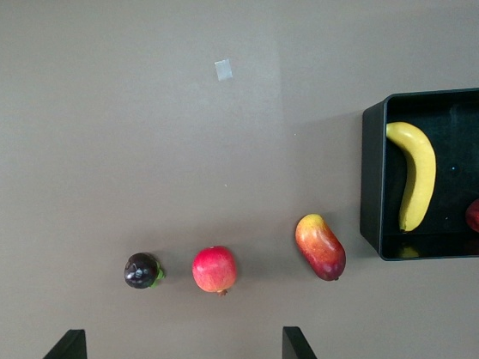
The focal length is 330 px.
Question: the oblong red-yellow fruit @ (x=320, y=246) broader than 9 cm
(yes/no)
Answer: no

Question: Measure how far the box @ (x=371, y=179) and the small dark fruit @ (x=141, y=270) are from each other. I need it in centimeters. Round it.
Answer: about 41 cm

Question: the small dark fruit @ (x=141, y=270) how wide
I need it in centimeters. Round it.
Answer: about 7 cm

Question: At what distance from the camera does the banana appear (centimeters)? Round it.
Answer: about 54 cm

